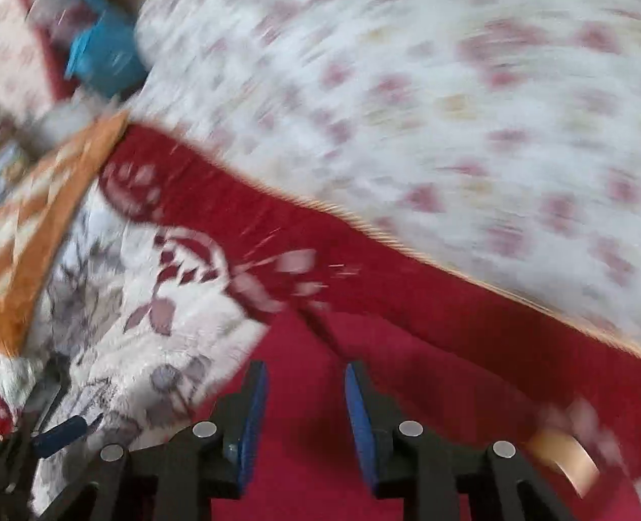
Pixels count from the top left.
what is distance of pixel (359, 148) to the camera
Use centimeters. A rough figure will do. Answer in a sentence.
Pixel (359, 148) has a depth from the camera of 26 cm.

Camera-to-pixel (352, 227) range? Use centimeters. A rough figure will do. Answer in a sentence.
Pixel (352, 227) has a depth from the camera of 30 cm.

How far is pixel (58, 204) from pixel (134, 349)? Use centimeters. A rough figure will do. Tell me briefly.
Straight-line distance, pixel (58, 204) to pixel (134, 349): 24 cm.

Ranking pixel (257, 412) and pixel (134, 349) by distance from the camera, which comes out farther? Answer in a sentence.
Comparing pixel (134, 349) and pixel (257, 412), the more distant object is pixel (134, 349).

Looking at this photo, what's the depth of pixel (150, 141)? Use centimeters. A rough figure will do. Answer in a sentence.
Pixel (150, 141) sits 36 cm from the camera.

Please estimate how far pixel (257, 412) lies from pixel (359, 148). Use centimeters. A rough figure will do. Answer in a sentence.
The direct distance between pixel (257, 412) and pixel (359, 148) works out to 24 cm.

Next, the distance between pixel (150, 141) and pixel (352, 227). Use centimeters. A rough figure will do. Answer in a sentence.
The distance separating pixel (150, 141) and pixel (352, 227) is roughly 30 cm.

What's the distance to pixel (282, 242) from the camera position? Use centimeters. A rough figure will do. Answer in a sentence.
The camera sees pixel (282, 242) at a depth of 30 cm.

